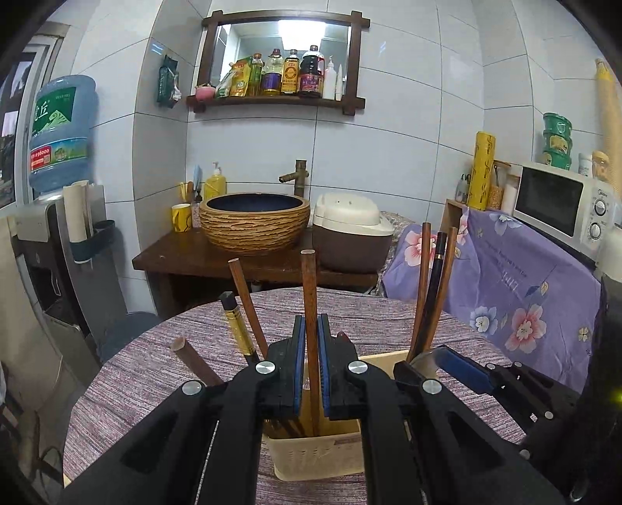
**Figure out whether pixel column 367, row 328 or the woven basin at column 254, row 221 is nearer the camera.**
pixel column 367, row 328

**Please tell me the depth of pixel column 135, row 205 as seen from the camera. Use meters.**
0.622 meters

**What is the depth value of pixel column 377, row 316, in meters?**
0.483 meters

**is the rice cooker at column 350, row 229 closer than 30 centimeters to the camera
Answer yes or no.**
no

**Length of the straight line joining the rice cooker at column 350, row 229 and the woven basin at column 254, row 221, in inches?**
10.2 inches

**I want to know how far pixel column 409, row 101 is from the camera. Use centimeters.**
85.4 centimeters

